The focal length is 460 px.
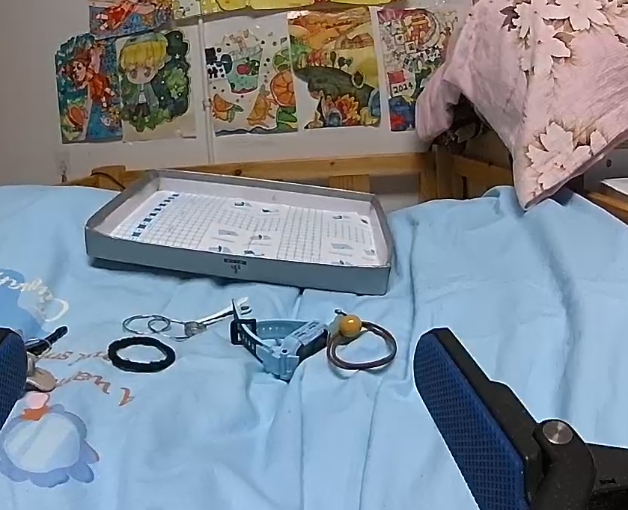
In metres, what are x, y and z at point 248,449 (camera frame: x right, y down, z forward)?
(-0.034, 0.117, 0.257)

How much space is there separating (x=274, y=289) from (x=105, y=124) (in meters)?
1.18

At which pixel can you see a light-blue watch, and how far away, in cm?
(278, 343), 37.8 cm

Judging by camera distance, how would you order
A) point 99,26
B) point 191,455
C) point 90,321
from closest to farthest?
point 191,455 → point 90,321 → point 99,26

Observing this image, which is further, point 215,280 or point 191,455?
point 215,280

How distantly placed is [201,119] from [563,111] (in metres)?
1.09

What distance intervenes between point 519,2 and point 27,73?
1.55m

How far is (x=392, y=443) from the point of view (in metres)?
0.26

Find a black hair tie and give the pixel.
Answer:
(139, 354)

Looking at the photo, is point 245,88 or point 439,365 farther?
point 245,88

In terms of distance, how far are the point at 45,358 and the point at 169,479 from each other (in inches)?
7.30

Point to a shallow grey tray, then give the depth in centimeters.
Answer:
(236, 274), 48.3 centimeters

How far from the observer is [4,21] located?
1257 millimetres

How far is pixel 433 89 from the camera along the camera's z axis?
114.4 centimetres

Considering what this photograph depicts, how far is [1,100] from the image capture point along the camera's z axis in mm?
1346

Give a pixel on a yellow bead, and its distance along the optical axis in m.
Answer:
(350, 326), 0.367 m

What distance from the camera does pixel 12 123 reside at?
4.501 feet

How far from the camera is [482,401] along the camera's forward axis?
0.280ft

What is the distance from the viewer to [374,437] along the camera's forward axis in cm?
26.3

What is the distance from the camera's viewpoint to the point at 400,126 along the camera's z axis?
4.384ft

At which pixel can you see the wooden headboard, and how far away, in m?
[289, 169], 1.345 m

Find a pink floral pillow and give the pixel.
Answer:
(581,78)

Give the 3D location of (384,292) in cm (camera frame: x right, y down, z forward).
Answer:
(7.5, 4.0, 48.6)
